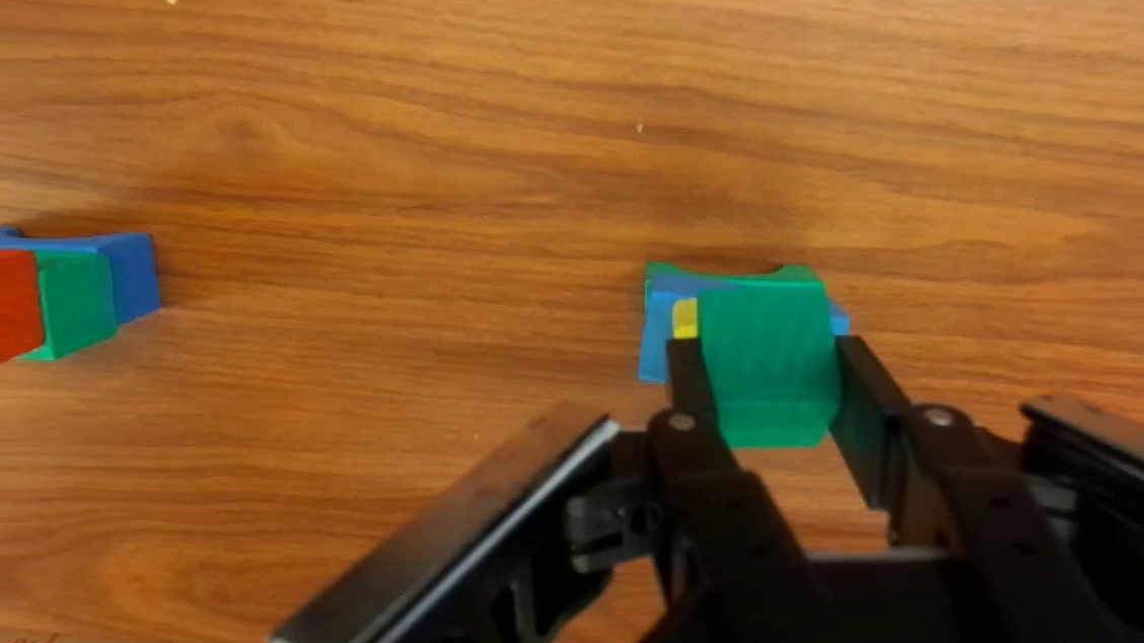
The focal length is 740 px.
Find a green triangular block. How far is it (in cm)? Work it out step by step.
Pixel: (769, 361)
Edges: (756, 280), (788, 448)
Size in pixels = √((788 - 756)² + (448 - 280)²) = 171 px
Real size ≈ 3.8 cm
Distance from the camera = focal length × real size / size in pixels = 740 × 3.8 / 171 = 16.4 cm
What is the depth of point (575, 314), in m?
0.276
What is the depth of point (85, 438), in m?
0.300
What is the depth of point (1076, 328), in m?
0.269
